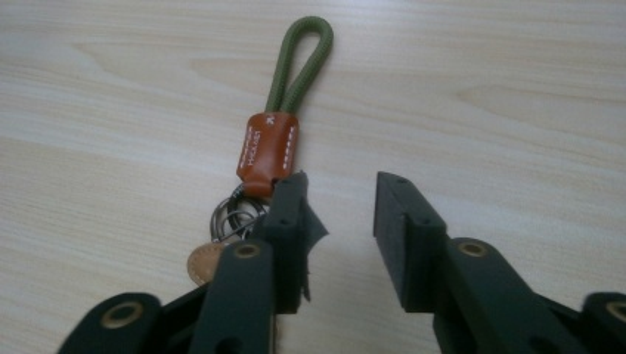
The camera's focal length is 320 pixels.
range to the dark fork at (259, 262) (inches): not in this picture
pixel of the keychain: (269, 145)
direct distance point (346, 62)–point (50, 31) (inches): 8
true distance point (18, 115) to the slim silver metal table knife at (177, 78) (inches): slim silver metal table knife not found
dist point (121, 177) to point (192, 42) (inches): 3
